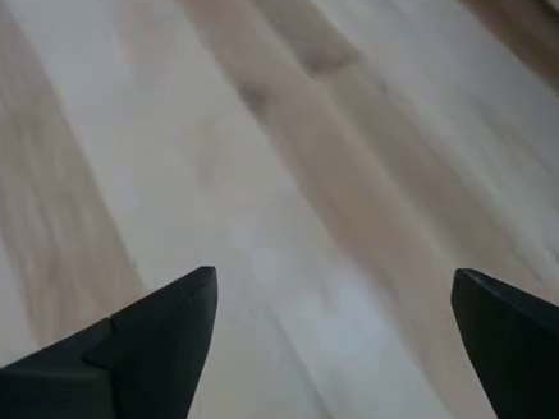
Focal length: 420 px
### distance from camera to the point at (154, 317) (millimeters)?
about 76 mm

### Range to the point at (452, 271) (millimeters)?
about 192 mm

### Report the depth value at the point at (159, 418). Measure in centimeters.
about 7.5 cm

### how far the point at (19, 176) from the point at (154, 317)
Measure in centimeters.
about 16.8 cm

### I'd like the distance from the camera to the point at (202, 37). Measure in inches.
about 9.9 in

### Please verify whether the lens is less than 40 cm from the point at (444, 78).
yes

